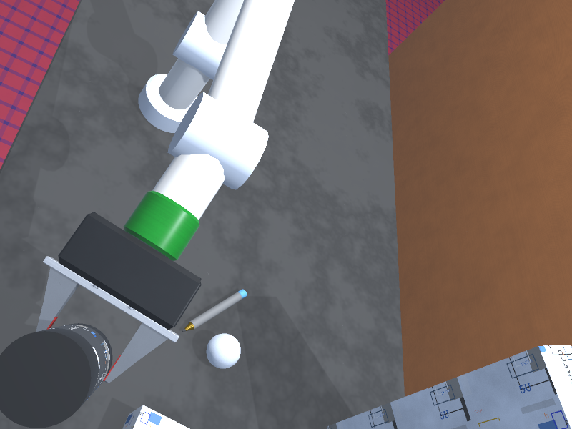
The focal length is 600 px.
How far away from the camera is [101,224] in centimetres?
50.1

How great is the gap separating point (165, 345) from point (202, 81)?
1.111ft

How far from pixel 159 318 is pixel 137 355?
1.43 inches

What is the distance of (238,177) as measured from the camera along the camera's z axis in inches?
20.86

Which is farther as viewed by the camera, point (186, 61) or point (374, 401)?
point (374, 401)

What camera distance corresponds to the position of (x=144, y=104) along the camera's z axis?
81.8cm

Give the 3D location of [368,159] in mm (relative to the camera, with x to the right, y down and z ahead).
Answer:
(148, -99, 1081)

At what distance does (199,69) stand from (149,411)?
1.356 ft

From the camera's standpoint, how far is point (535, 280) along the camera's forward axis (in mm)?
1155

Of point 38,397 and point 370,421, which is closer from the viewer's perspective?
point 38,397

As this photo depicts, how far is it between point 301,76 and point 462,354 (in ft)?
2.138

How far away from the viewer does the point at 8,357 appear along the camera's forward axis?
0.381 m

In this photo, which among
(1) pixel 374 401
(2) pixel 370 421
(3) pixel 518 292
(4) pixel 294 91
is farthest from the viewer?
(3) pixel 518 292

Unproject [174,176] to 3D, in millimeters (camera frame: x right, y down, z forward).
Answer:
(-95, -32, 512)

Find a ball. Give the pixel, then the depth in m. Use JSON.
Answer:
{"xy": [223, 350], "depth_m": 0.681}

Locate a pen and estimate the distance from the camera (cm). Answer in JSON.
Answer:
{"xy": [215, 310], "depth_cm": 73.1}

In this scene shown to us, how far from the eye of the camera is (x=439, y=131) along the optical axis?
1620 mm

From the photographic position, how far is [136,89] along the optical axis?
0.846 meters

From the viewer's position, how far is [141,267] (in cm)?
50.2

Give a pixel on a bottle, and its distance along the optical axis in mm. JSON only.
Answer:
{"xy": [52, 373], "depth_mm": 385}
